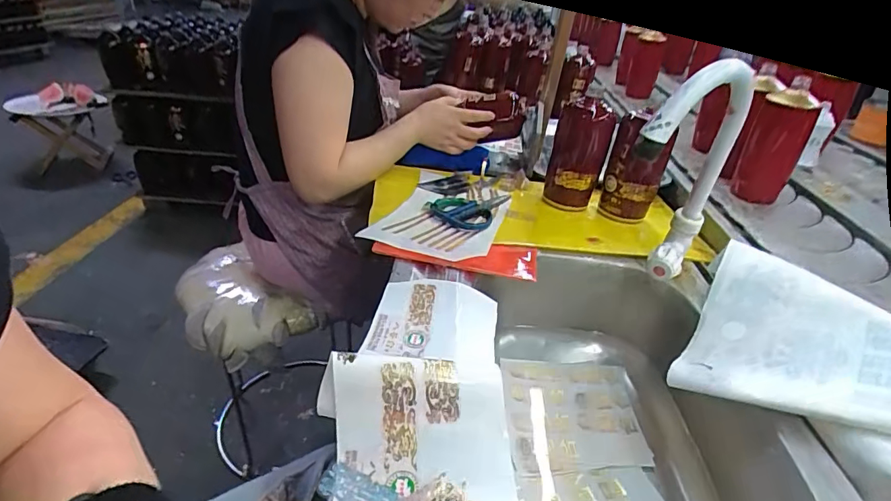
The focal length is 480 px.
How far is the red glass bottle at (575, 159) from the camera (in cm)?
78.9
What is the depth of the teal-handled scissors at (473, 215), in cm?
74.1
